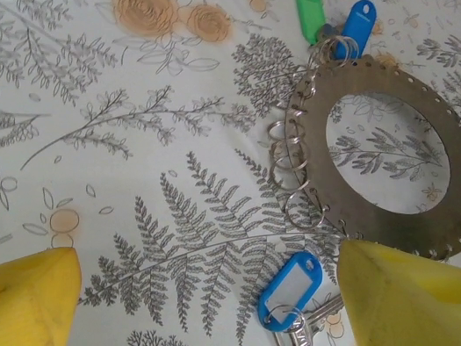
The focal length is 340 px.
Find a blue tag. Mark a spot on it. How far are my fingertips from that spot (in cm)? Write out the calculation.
Where the fingertips would meet: pixel (208, 260), depth ≈ 9.4 cm
Blue tag: pixel (298, 280), depth ≈ 18.9 cm
Forward = object depth - fingertip depth = 18.9 - 9.4 = 9.5 cm
Right of the fingertips ≈ 5.1 cm
Down from the fingertips ≈ 4.6 cm
Distance = √(forward² + right² + down²) = √(9.5² + 5.1² + 4.6²) = 11.7 cm
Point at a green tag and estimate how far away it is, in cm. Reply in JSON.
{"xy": [309, 3], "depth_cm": 25.1}
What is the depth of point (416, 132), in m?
0.255
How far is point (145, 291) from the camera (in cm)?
16.4
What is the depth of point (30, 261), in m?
0.083
